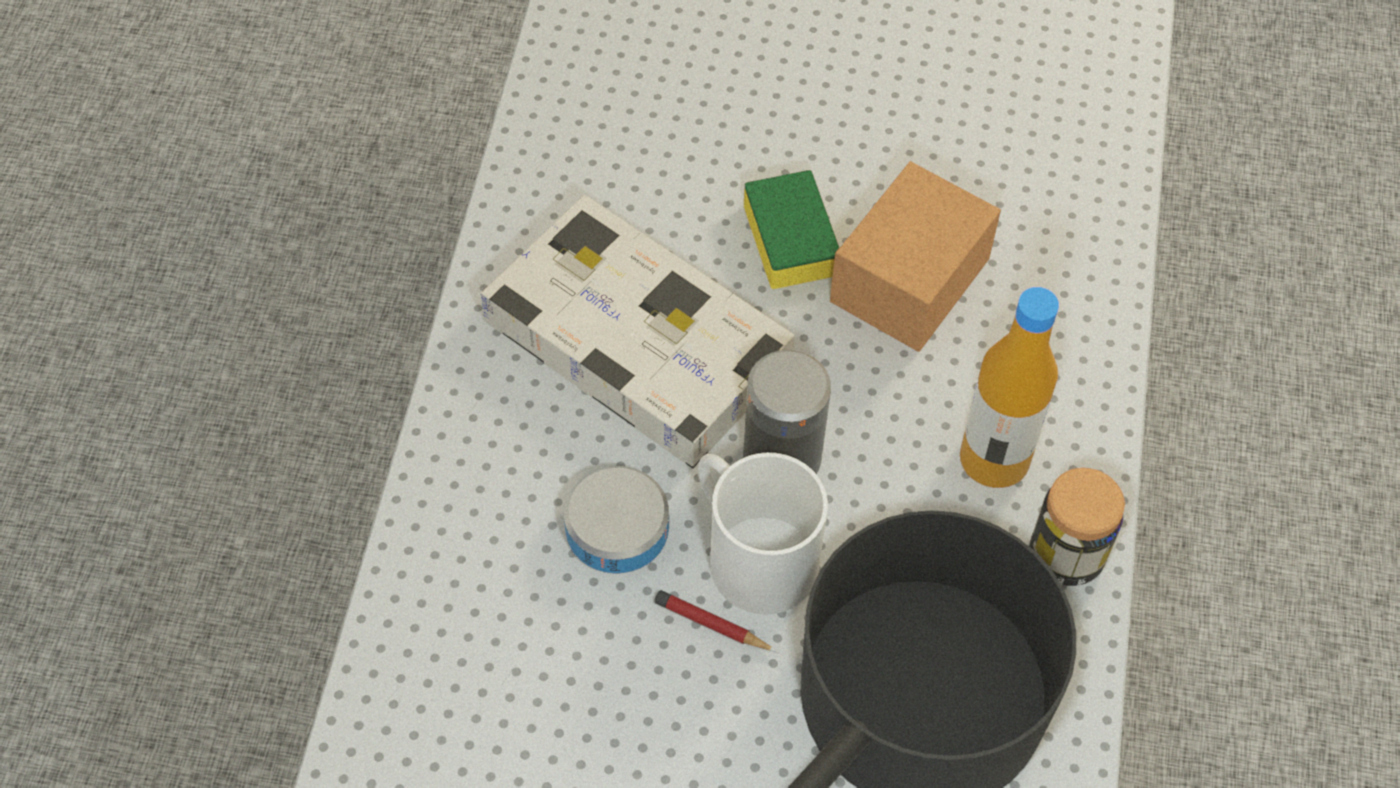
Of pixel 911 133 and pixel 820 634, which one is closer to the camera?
pixel 820 634

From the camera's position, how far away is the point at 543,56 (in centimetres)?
188.8

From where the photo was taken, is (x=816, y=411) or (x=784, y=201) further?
(x=784, y=201)

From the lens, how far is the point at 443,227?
2.682 metres

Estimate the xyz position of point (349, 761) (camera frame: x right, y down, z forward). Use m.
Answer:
(-0.269, 0.282, 1.519)

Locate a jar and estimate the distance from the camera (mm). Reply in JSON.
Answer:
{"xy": [1079, 525], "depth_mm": 1527}

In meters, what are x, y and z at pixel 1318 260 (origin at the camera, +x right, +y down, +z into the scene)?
(0.834, -0.180, 2.673)

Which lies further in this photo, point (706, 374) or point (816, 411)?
point (706, 374)

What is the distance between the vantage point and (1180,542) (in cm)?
244.8

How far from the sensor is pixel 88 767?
227.9 cm

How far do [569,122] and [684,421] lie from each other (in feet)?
1.207

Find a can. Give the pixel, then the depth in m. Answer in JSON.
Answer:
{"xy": [616, 519], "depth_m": 1.591}

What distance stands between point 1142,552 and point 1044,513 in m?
0.934

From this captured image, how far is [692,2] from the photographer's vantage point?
1.926 metres

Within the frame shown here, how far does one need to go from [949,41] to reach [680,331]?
448 mm

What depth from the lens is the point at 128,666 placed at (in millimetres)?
2344

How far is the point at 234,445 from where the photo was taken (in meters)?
2.502

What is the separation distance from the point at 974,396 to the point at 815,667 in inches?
10.98

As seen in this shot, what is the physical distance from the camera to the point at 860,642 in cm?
157.2
